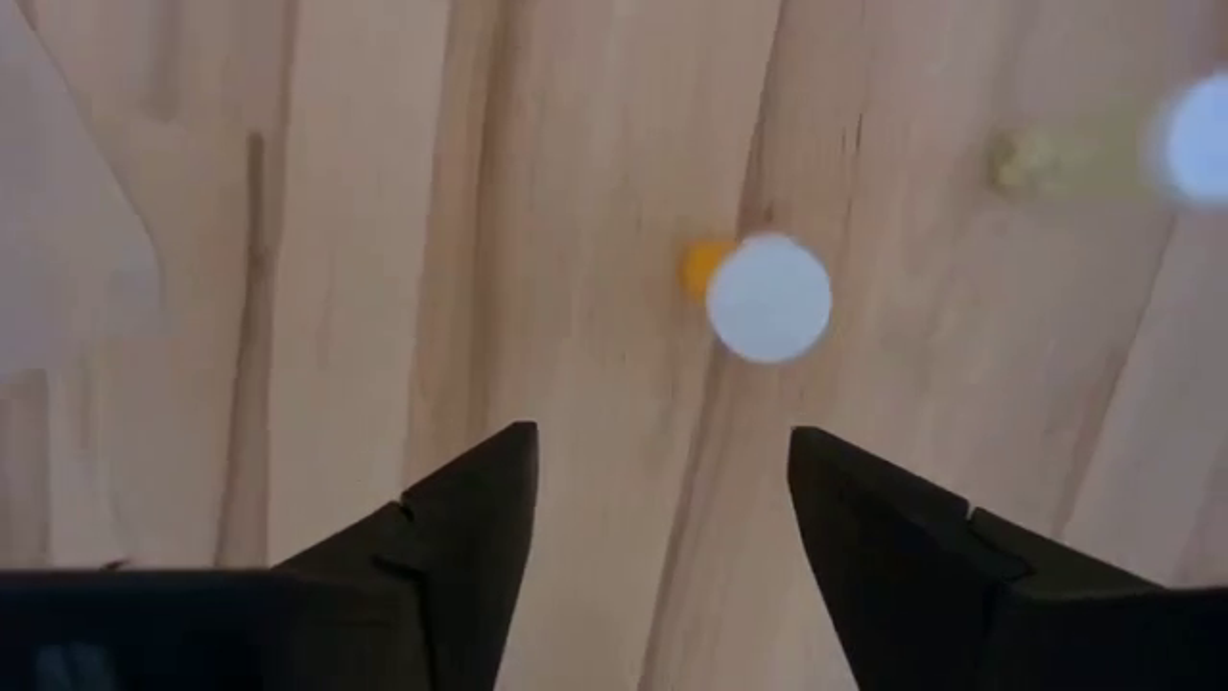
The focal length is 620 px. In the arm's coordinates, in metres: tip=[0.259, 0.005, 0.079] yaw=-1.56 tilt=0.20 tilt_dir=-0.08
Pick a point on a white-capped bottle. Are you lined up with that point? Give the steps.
White-capped bottle: at (766, 298)
Spot straight below the gripper: (646, 370)
Gap right in the picture ≈ 0.023 m
Gap up in the picture ≈ 0.026 m
Picture right, in the arm's axes = (cos(yaw), sin(yaw)) = (cos(-1.56), sin(-1.56)) = (0.011, -1.000)
Picture up, in the arm's axes = (-sin(yaw), cos(yaw)) = (1.000, 0.011)
Move = gap right × picture right + gap up × picture up = 0.023 × (0.011, -1.000) + 0.026 × (1.000, 0.011) = (0.026, -0.023) m
Goal = tip + move = (0.259, 0.005) + (0.026, -0.023) = (0.285, -0.018) m
Distance to move = √(0.026² + (-0.023)²) = 0.035 m
Lined up (within 0.02 m)? 0.035 ≥ 0.02, so no
